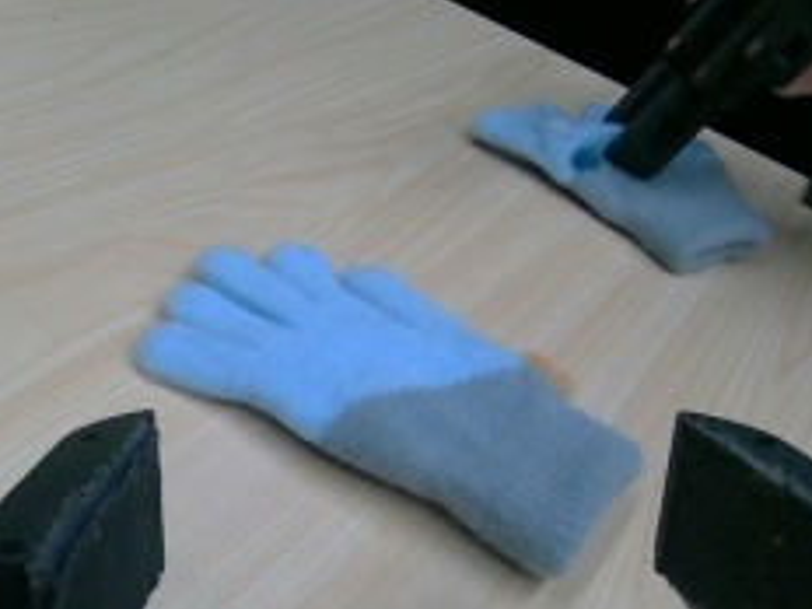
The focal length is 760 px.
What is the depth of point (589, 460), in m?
0.190
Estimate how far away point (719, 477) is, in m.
0.088
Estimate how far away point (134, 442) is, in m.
0.090
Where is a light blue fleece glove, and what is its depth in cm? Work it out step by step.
Pixel: (292, 337)
Edges: (189, 282), (613, 500)
Apparent size = sqrt((613 - 189)^2 + (500 - 282)^2) = 477 px
Physical size ≈ 12.9 cm
Distance = focal length * physical size / apparent size = 760 * 12.9 / 477 = 20.6 cm
